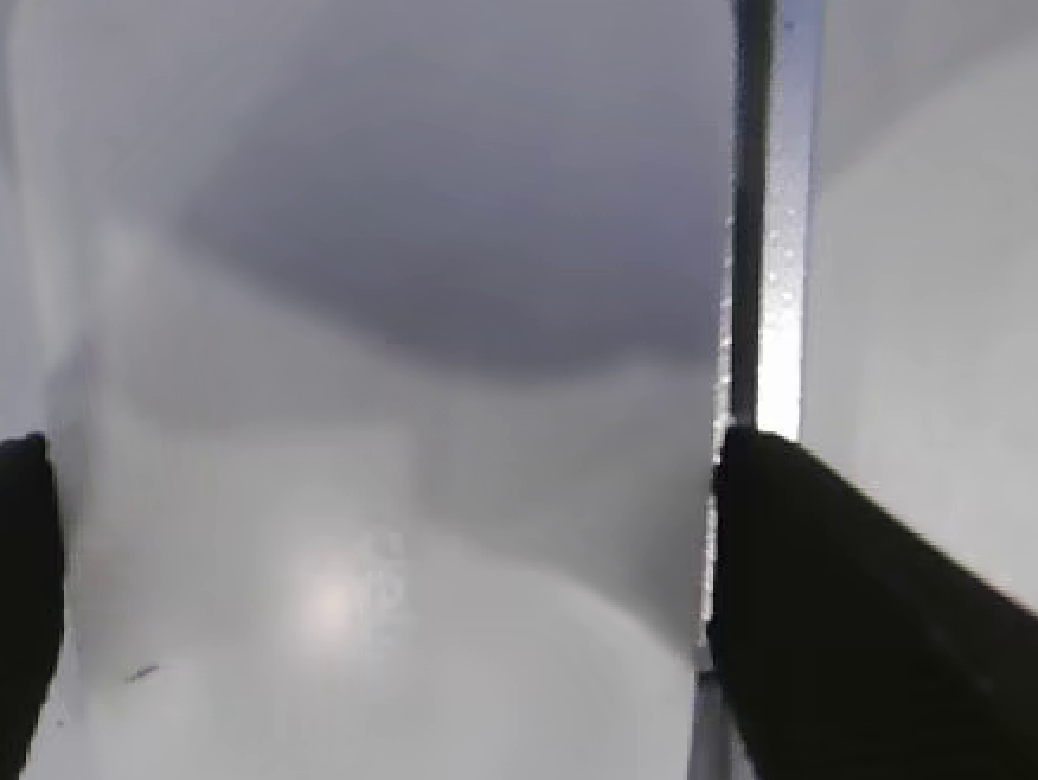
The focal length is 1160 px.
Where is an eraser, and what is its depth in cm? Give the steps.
Location: (375, 354)
Edge pixels: (48, 373), (716, 373)
Apparent span = 716 - 48 = 668 px
Physical span ≈ 6.2 cm
Distance from the camera = focal length × physical span / apparent span = 1160 × 6.2 / 668 = 10.8 cm
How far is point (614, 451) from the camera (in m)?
0.109
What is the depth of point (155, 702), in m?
0.118
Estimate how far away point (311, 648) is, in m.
0.116
